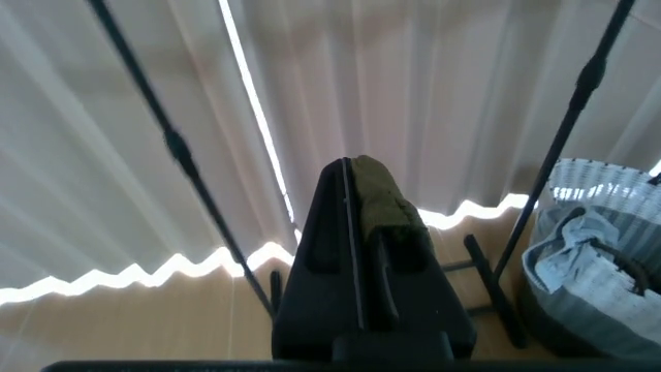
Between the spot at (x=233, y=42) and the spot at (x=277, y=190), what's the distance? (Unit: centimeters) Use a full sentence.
As the crow flies, the spot at (x=233, y=42) to the spot at (x=277, y=190) is 42.7 centimeters.
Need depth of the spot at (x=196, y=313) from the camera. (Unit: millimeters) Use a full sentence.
The range from the camera to the spot at (x=196, y=313) is 1073 millimeters.
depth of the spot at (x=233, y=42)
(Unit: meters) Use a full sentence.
The spot at (x=233, y=42) appears at a camera distance of 0.651 meters.
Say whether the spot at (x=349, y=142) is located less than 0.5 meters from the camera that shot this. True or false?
false
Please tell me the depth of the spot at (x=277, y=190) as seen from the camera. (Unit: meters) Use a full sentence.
The spot at (x=277, y=190) sits 0.960 meters from the camera.
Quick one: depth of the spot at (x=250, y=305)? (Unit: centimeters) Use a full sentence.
Measured from the camera, the spot at (x=250, y=305) is 107.1 centimeters away.
